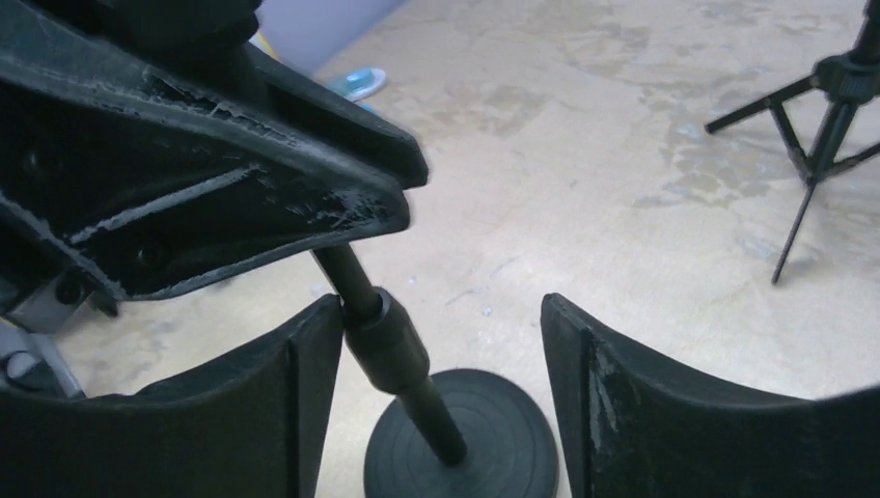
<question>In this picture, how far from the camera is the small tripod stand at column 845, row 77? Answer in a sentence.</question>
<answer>The small tripod stand at column 845, row 77 sits about 24.3 cm away.</answer>
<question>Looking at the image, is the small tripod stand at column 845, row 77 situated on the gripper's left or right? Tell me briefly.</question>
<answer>Should be right.</answer>
